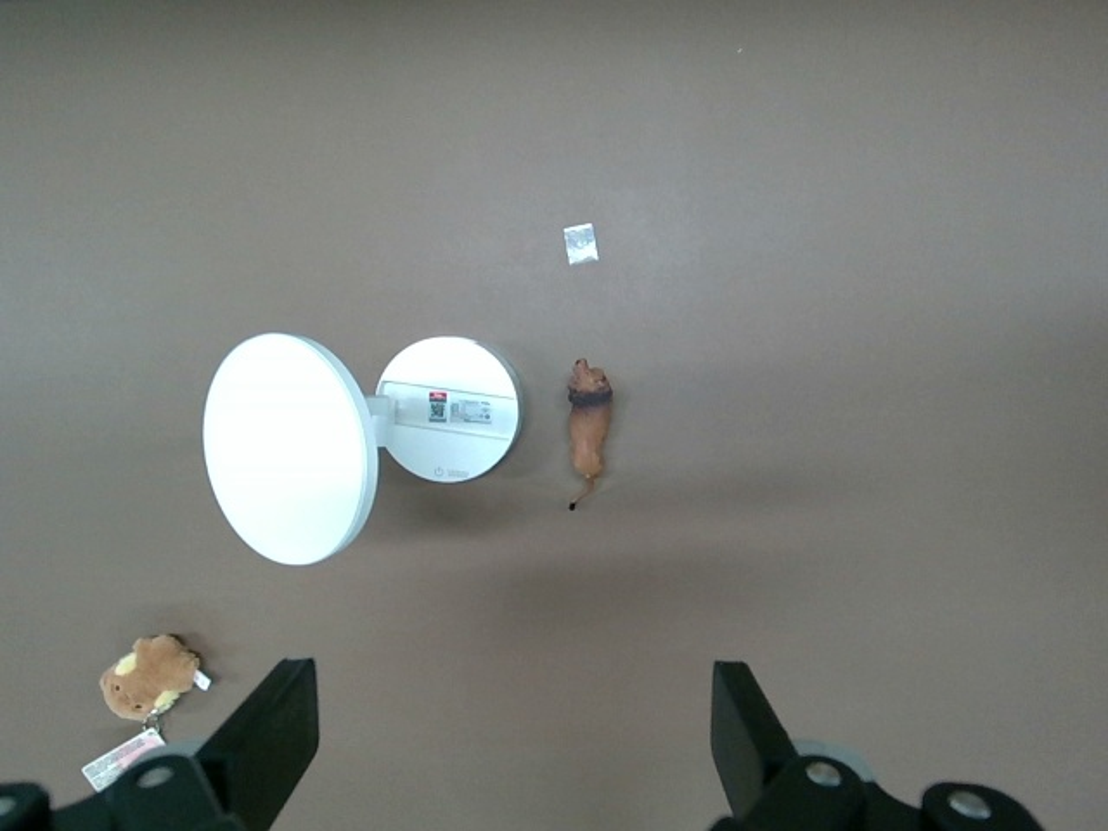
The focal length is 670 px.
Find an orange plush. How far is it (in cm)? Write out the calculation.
Position in the image: (151, 679)
Endpoints: (108, 707), (191, 651)
Size in the image = sqrt((191 - 108)**2 + (707 - 651)**2) = 100 px
True size ~ 8.3 cm
Depth = focal length * true size / size in the image = 670 * 8.3 / 100 = 55.6 cm
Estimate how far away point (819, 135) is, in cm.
52.5
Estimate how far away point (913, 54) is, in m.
0.514
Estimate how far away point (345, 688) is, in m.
0.606
